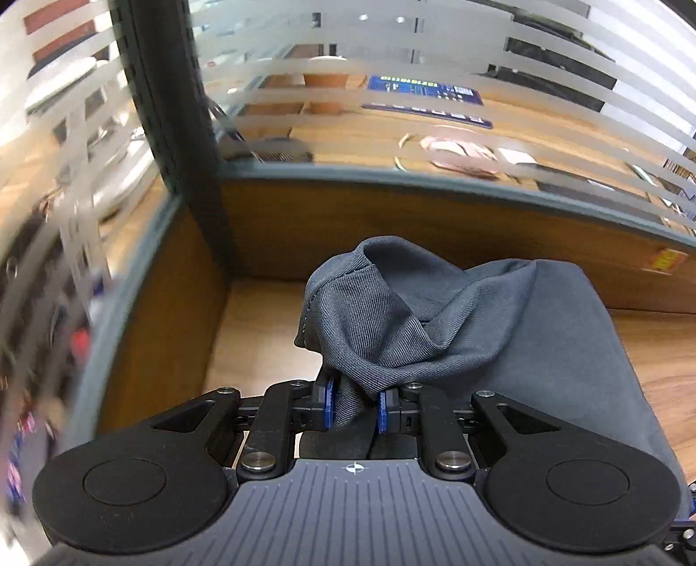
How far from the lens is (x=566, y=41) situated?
13.7 centimetres

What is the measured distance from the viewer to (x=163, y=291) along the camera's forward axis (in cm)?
20.1

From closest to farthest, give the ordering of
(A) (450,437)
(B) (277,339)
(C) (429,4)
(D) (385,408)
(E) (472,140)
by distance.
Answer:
(A) (450,437)
(D) (385,408)
(C) (429,4)
(E) (472,140)
(B) (277,339)

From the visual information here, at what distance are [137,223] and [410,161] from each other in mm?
195

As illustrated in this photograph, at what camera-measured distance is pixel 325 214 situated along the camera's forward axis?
0.26 m

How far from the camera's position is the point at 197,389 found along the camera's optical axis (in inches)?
9.78

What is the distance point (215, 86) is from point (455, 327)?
0.21m

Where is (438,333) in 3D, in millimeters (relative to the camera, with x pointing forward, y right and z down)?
(150, 42, 23)

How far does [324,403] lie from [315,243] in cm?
19.5

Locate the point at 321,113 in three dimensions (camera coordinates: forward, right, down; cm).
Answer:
(20.7, -1.9, -11.5)

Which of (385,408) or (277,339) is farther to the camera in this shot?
(277,339)

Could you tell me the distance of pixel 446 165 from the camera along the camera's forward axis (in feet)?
0.76

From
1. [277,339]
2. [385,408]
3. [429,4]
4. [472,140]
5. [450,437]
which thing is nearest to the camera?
[450,437]

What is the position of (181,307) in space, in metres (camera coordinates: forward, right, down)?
(0.226, -0.123, 0.017)

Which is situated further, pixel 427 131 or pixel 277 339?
pixel 277 339

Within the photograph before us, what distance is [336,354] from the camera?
0.384 ft

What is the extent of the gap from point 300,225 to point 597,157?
0.832 feet

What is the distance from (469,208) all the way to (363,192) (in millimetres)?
81

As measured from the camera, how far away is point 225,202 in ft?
0.81

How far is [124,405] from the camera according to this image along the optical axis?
15.1cm

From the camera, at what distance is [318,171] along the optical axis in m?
0.23

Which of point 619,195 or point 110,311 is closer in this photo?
point 110,311

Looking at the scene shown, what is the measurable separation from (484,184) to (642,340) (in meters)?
0.32
